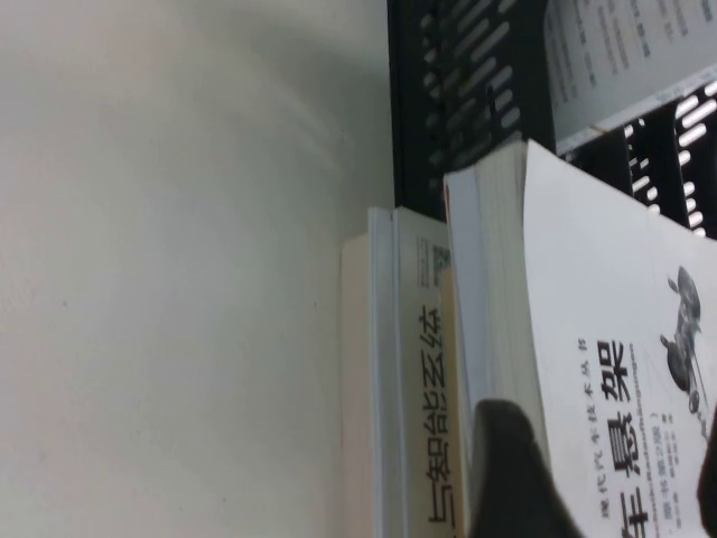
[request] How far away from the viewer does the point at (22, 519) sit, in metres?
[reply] 0.226 m.
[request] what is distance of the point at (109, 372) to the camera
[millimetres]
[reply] 257 mm.
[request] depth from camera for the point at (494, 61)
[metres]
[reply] 0.363 m.
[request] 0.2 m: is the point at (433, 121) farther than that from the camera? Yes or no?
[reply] Yes.
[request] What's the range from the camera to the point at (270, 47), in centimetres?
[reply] 35.7 cm.
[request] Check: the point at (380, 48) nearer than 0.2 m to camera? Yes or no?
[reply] No.
